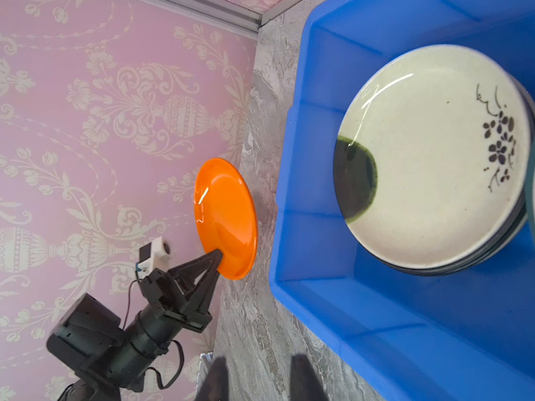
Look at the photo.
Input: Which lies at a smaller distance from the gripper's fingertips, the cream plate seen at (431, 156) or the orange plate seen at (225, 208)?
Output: the cream plate
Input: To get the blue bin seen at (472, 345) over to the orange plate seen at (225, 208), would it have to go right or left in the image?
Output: left
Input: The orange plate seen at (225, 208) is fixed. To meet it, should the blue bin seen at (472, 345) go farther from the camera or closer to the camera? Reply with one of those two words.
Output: farther
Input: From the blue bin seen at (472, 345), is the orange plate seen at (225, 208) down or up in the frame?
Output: up
